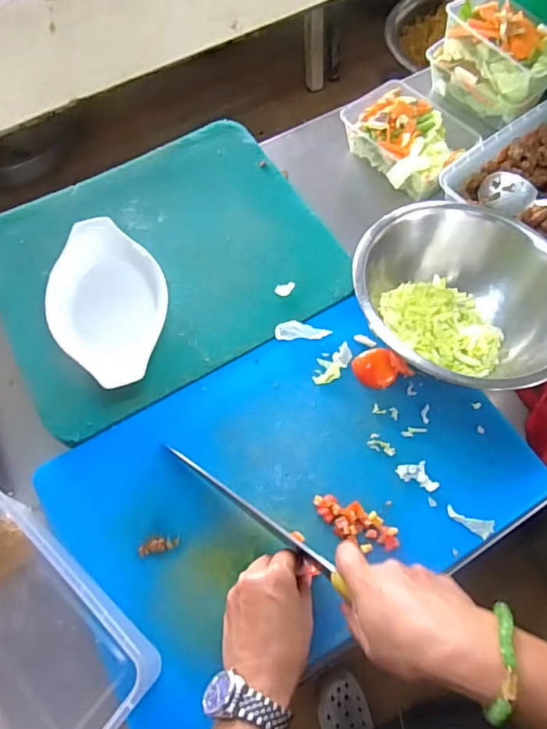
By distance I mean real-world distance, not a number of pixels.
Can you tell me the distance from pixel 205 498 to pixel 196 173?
0.44 m

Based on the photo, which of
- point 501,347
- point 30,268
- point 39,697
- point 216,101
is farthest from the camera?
point 216,101

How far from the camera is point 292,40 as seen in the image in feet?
6.41

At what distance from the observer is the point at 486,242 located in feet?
1.76

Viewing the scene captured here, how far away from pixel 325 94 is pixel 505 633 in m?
2.12

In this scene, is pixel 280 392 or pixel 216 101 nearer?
pixel 280 392

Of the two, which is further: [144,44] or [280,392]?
[280,392]

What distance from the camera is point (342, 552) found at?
0.42 m

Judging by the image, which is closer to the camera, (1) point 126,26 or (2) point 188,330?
(1) point 126,26

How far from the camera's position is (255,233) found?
2.211ft

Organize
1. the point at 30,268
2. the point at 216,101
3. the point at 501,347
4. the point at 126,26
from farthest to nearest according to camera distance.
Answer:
the point at 216,101, the point at 30,268, the point at 501,347, the point at 126,26

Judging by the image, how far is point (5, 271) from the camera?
0.67m

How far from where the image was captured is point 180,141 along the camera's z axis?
30.00 inches

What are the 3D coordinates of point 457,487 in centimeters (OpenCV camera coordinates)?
(18.4, 12.3, 51.6)

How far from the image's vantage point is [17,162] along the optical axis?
1.82m

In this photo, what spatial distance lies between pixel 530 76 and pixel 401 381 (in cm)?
47.3

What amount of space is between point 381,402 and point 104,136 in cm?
178.7

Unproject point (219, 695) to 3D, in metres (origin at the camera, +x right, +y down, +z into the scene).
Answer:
(-0.036, 0.233, 0.377)

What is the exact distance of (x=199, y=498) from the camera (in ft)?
1.76

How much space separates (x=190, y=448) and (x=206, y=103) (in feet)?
6.09

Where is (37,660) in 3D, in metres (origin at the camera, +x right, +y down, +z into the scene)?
(-0.208, 0.264, 0.493)

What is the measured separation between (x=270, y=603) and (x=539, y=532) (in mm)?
1076

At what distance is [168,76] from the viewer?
1.98m
